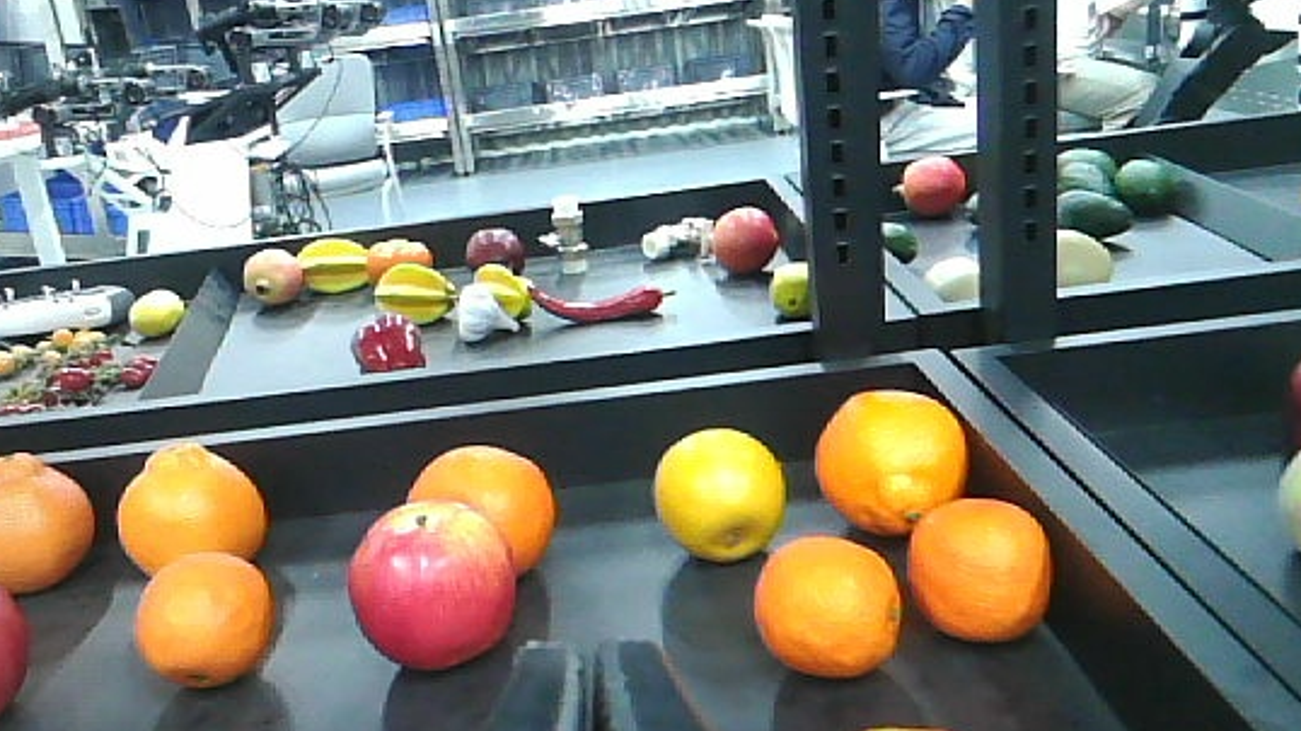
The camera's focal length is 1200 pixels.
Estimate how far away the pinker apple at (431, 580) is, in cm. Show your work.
True size ≈ 9.4 cm
Endpoints: (431, 502), (431, 669)
Size in the image = 669 - 502 = 167 px
Distance = focal length · true size / size in the image = 1200 · 9.4 / 167 = 67.5 cm
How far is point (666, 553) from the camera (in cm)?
79.6
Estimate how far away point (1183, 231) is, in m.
1.37
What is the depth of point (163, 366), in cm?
123.5
